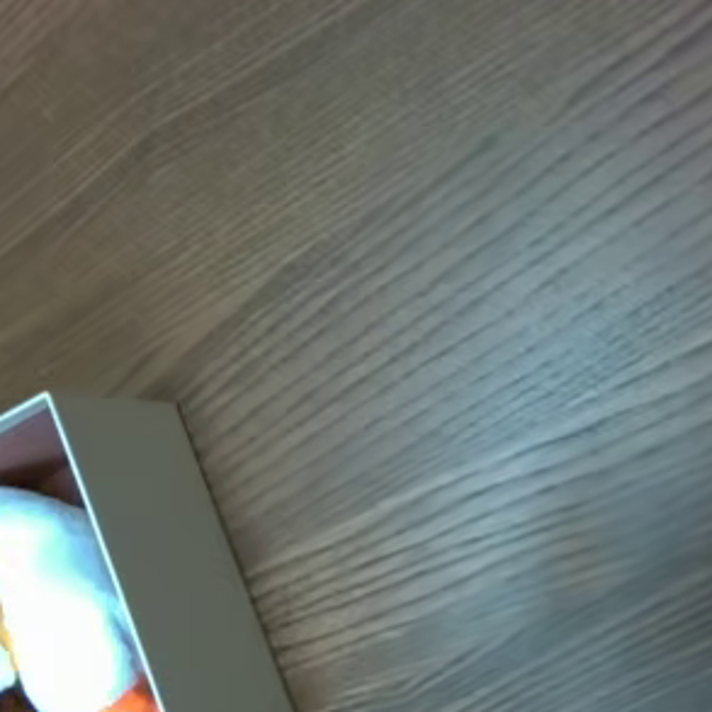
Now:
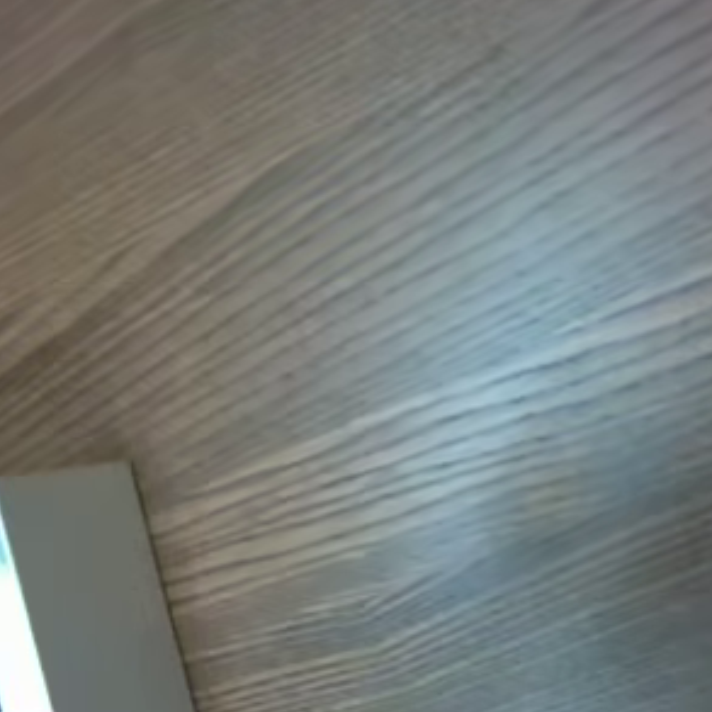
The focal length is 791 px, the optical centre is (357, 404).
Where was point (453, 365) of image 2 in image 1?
[473, 442]
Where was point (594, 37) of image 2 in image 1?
[581, 122]
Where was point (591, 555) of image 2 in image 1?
[626, 621]
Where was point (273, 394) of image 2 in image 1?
[302, 482]
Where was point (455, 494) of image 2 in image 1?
[486, 568]
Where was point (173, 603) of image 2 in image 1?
hidden
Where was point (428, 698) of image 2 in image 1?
out of view
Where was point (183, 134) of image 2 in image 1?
[200, 241]
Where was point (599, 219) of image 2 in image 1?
[602, 293]
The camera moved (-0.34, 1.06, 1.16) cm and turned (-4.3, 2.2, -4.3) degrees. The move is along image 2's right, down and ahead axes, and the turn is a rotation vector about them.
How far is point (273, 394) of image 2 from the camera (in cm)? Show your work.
Same point in image 1: (302, 482)
Lens distortion: small
With the camera's turn undone = (302, 482) rotated by (4.3, -2.2, 4.3) degrees = (268, 417)
Parallax in y = 417 − 394 = 23 px
Pixels from centre = 417 − 404 = 13 px
Depth = (focal length × move down − pixels from centre × move ahead) ÷ parallax = (791 × 1.06 − 13 × 1.16) ÷ 23 = (838.46 − 15.08) ÷ 23 = 823.38 ÷ 23 = 35.8 cm
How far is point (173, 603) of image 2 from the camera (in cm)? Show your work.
Same point in image 1: hidden, so can't triangulate
Depth by eye ≈ 36.8 cm
